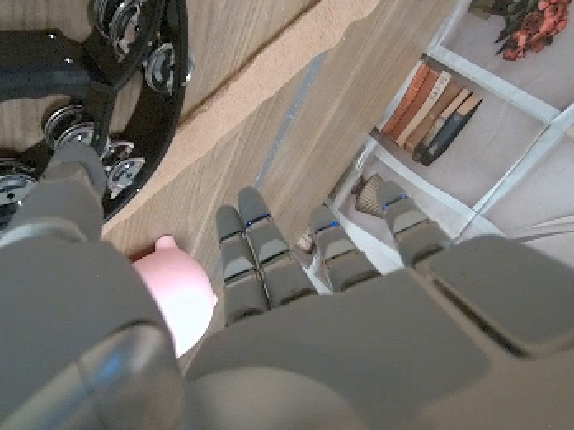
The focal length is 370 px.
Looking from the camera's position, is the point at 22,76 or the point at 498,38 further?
the point at 498,38

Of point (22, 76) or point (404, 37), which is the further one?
point (404, 37)

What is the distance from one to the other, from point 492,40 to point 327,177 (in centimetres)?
30.5

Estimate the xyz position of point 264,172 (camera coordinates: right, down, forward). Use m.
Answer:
(-0.034, -0.056, 0.510)

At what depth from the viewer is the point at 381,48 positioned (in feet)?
1.606

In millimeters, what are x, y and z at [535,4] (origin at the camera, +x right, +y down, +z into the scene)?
(312, -248, 500)

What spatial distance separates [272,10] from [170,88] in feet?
0.397

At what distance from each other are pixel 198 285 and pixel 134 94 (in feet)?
0.716

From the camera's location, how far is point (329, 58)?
16.51 inches

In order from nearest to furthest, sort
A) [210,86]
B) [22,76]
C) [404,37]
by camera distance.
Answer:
[22,76] < [210,86] < [404,37]

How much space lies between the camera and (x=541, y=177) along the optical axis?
1.784ft

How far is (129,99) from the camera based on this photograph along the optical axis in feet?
0.881

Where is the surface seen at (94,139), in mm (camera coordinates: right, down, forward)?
(-124, -45, 222)

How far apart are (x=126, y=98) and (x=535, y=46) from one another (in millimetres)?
520

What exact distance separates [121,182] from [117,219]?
0.093m

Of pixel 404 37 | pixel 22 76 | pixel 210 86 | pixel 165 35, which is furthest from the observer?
pixel 404 37

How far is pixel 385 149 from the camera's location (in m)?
0.673

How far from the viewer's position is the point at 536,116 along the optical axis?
0.530m

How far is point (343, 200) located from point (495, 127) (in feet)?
0.916

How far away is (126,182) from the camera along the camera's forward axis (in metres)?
0.279

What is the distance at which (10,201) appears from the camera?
220mm

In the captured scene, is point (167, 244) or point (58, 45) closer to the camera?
point (58, 45)

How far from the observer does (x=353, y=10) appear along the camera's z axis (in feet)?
1.255
